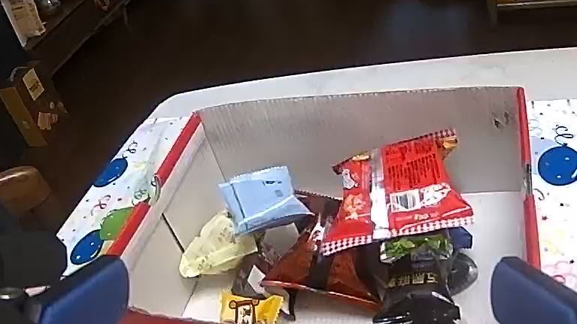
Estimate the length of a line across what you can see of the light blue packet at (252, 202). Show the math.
Physical span ≈ 5.3 cm
Endpoints: (229, 211), (294, 189)
Apparent span = √((294 − 229)² + (211 − 189)²) = 69 px
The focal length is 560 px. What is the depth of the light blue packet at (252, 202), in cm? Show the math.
Distance = focal length × physical span ÷ apparent span = 560 × 5.3 ÷ 69 = 43.0 cm
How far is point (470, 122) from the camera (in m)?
0.43
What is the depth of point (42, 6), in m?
2.66
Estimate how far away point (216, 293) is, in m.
0.45
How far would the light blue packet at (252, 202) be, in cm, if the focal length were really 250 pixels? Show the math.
Distance = focal length × physical span ÷ apparent span = 250 × 5.3 ÷ 69 = 19.2 cm
